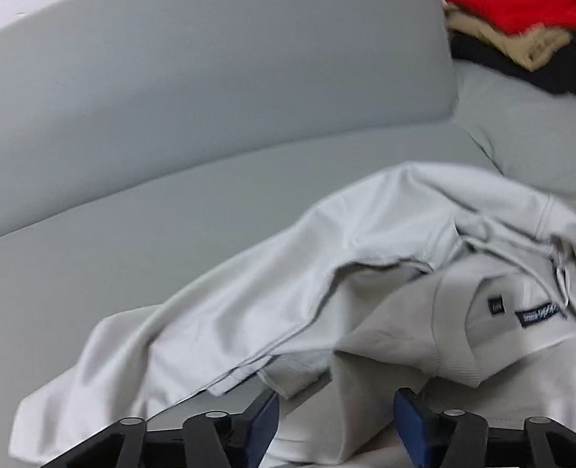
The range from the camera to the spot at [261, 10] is 398 millimetres.
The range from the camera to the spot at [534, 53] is 413 millimetres.
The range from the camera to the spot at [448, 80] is 512 millimetres.
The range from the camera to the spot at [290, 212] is 391 millimetres.
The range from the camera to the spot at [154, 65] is 401 millimetres.
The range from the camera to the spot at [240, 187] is 448 millimetres.
